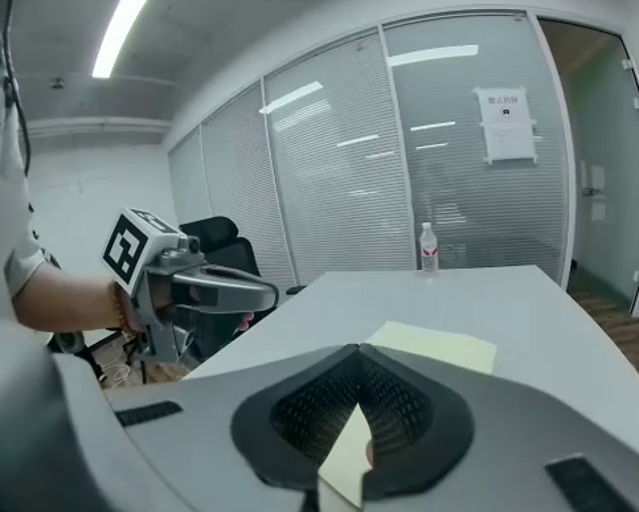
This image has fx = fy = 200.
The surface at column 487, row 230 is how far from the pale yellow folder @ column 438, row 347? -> I'd say 1.09 metres.
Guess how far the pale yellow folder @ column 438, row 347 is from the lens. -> Close to 0.32 metres.
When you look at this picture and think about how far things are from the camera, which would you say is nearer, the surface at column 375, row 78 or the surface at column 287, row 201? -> The surface at column 375, row 78, by the look of it.
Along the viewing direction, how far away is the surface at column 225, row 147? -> 1.89 metres from the camera.
